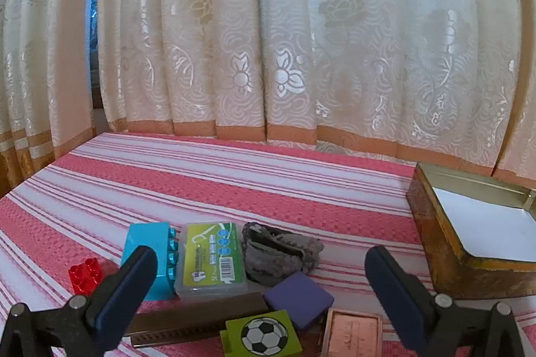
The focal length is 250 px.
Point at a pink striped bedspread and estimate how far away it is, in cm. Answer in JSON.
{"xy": [74, 211], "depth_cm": 25.6}
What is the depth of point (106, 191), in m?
0.300
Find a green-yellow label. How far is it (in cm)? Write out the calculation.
Pixel: (213, 261)
Edges: (184, 255), (240, 252)
Size in pixels = sqrt((240 - 184)**2 + (255 - 252)**2) = 56 px
Physical size ~ 4.4 cm
Depth = focal length * physical size / size in pixels = 250 * 4.4 / 56 = 19.6 cm
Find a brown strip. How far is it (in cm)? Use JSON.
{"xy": [181, 128], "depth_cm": 48.6}
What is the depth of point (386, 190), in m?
0.333
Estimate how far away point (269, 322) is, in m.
0.131
